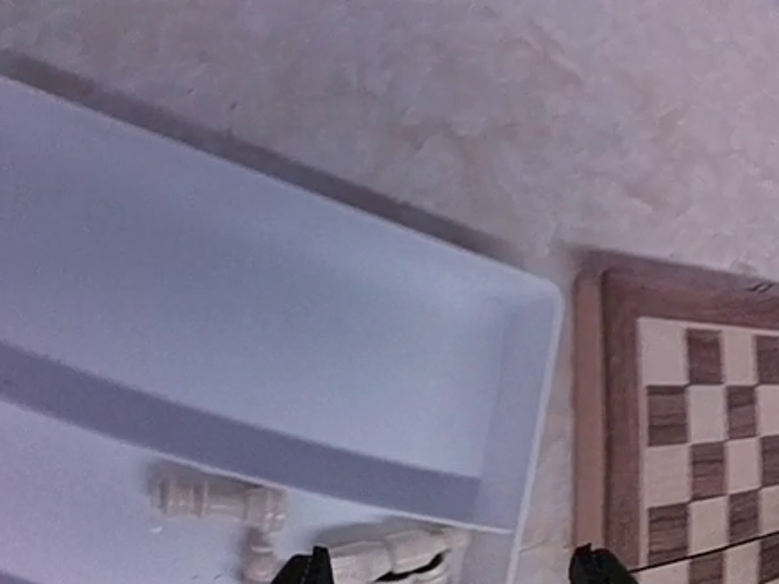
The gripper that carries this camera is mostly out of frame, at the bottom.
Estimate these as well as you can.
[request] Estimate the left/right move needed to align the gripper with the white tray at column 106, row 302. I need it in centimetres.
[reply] 12.7 centimetres to the left, more or less.
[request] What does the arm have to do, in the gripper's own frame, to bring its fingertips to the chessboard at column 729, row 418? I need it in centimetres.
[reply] Move the gripper 15.3 centimetres to the right, 12.1 centimetres down and 18.0 centimetres forward.
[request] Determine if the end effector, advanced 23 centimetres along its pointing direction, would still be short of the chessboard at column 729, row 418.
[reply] no
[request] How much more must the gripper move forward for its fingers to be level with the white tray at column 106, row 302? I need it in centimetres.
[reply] It's 12.4 centimetres.
